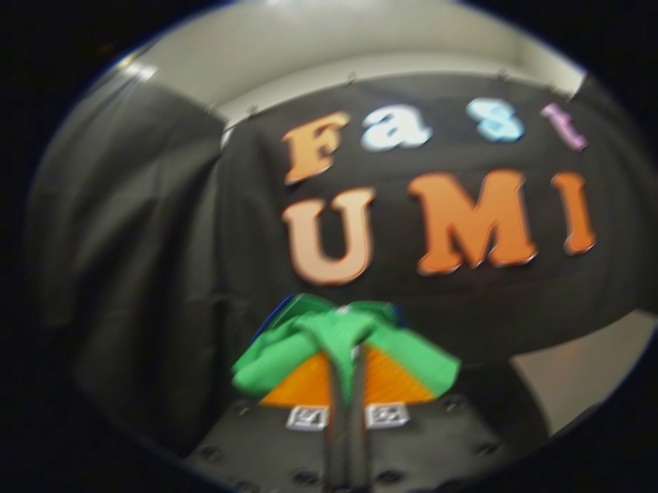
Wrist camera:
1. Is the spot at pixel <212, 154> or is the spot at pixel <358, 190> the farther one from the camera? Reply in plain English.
Measured from the camera, the farther of the spot at pixel <212, 154> and the spot at pixel <358, 190> is the spot at pixel <212, 154>.
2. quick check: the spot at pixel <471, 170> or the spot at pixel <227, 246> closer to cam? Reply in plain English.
Of the two, the spot at pixel <471, 170> and the spot at pixel <227, 246>, the one nearest the camera is the spot at pixel <471, 170>.
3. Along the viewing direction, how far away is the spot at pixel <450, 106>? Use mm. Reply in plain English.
Seen from the camera, the spot at pixel <450, 106> lies at a depth of 623 millimeters.
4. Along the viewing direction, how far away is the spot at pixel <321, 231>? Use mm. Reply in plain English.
The spot at pixel <321, 231> lies at roughly 769 millimeters from the camera.
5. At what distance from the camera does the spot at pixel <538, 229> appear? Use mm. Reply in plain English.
The image puts the spot at pixel <538, 229> at a depth of 462 millimeters.
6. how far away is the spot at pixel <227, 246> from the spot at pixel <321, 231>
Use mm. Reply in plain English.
distance from the spot at pixel <321, 231> to the spot at pixel <227, 246> is roughly 391 millimeters
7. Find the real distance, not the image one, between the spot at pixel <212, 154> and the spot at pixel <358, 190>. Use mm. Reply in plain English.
From the spot at pixel <212, 154> to the spot at pixel <358, 190> it is 764 millimeters.
